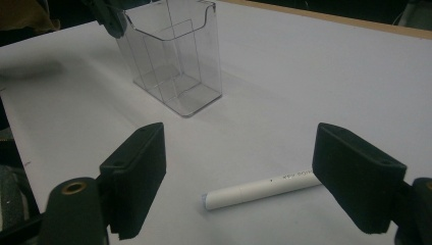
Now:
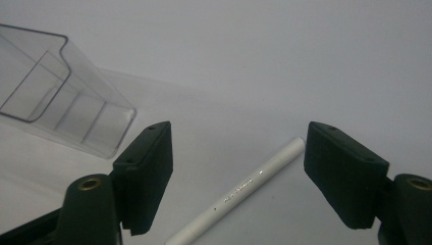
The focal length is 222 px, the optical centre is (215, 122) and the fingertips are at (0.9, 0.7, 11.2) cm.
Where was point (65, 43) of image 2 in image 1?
[211, 6]
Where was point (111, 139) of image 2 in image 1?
[192, 106]
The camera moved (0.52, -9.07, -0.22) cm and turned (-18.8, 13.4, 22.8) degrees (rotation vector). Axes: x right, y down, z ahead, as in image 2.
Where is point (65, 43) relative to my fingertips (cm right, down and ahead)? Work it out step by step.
In image 1: (211, 6)
Lens distortion: small
With the camera's turn undone = (211, 6) rotated by (18.8, -13.4, -22.8) degrees = (70, -94)
Parallax in y = -94 - 43 = -137 px
Pixels from centre = -94 - 122 = -216 px
Depth = (focal length * move down - pixels from centre * move ahead) / parallax = (222 * (-9.07) - (-216) * (-0.22)) / (-137) = (-2013.54 - 47.52) / (-137) = -2061.06 / (-137) = 15.0 cm
Right of the camera = (x - centre x) * depth / focal length = (65 - 215) * 15.0 / 222 = -10.1 cm
Down from the camera = (y - centre y) * depth / focal length = (43 - 122) * 15.0 / 222 = -5.3 cm
Offset = (right, down, depth) - fingertips = (-10.1, -5.3, 15.0) - (0.9, 0.7, 11.2) = (-11.0, -6.0, 3.8) cm
If I closed now, would that point be between the fingertips? no
